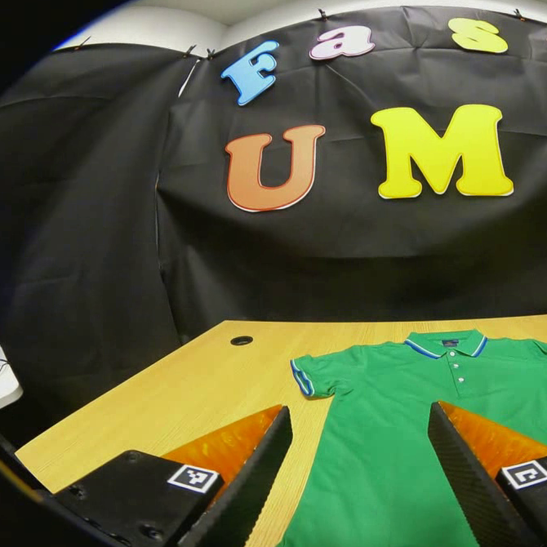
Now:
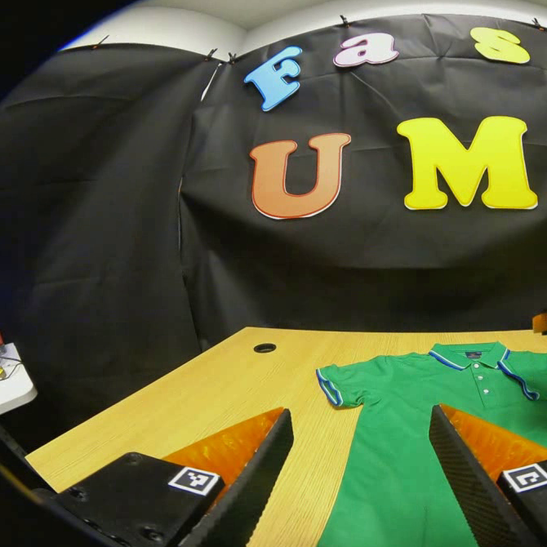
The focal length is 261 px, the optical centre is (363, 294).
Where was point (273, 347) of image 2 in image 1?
[249, 339]
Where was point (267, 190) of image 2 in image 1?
[242, 183]
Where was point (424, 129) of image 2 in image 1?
[398, 118]
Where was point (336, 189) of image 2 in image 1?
[310, 181]
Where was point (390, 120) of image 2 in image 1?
[365, 110]
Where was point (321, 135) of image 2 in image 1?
[295, 127]
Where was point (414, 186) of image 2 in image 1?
[388, 175]
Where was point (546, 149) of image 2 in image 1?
[522, 136]
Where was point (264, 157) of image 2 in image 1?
[240, 150]
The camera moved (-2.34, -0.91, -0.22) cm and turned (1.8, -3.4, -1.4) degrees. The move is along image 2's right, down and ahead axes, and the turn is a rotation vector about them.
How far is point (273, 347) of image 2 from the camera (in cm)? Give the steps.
Match in image 1: (249, 339)
Lens distortion: too large to triangulate
Estimated depth: about 53.4 cm
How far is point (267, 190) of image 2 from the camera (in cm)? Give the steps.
Match in image 1: (242, 183)
Lens distortion: too large to triangulate
Estimated depth: about 61.8 cm
